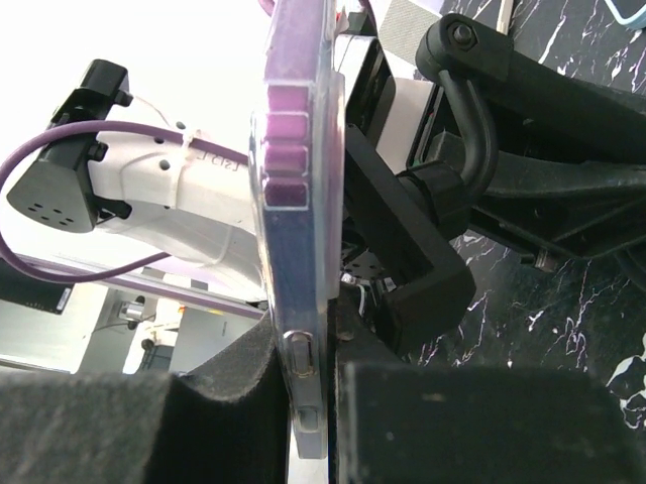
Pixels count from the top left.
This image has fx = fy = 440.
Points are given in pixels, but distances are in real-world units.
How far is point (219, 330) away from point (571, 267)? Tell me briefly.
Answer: Approximately 95.2 centimetres.
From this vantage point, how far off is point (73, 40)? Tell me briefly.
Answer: Estimated at 68.4 centimetres.
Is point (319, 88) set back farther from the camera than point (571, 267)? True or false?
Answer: False
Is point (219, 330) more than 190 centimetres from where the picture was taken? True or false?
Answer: False
